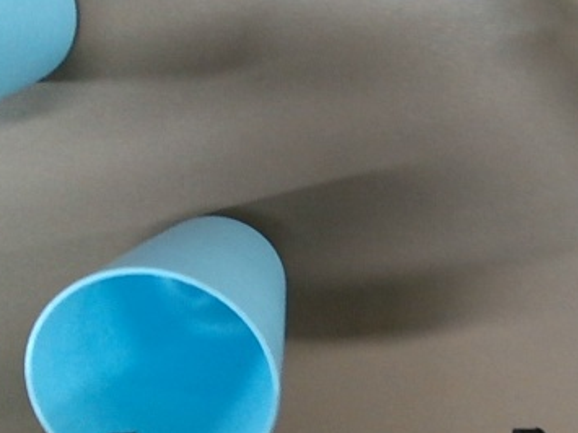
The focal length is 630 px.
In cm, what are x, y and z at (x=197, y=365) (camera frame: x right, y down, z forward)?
(-3.6, 6.0, 26.3)

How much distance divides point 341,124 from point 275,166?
0.103ft

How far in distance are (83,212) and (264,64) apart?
0.10 meters

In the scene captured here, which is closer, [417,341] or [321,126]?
[321,126]

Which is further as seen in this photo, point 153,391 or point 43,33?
point 153,391

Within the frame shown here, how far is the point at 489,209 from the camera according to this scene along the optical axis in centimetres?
24.7

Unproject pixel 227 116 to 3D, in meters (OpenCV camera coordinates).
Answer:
(-0.023, -0.039, 0.252)

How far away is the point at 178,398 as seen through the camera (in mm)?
246

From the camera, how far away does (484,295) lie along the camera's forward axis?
0.847 ft

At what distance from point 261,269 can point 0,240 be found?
0.401 feet

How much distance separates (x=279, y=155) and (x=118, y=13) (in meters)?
0.08

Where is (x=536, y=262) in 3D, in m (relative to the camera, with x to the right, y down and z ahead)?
(0.102, 0.019, 0.251)

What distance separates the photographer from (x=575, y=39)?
223mm

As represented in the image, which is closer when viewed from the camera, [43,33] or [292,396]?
[43,33]

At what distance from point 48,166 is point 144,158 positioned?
0.04 metres

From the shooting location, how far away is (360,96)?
0.24 meters

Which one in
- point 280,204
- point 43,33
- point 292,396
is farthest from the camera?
point 292,396

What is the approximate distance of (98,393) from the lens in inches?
9.16

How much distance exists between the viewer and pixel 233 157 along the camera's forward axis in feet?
0.84

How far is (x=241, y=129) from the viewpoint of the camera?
0.829 ft

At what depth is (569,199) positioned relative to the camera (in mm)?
241

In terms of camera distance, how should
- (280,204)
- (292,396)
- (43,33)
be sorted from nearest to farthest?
(43,33), (280,204), (292,396)

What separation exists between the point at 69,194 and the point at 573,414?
238mm
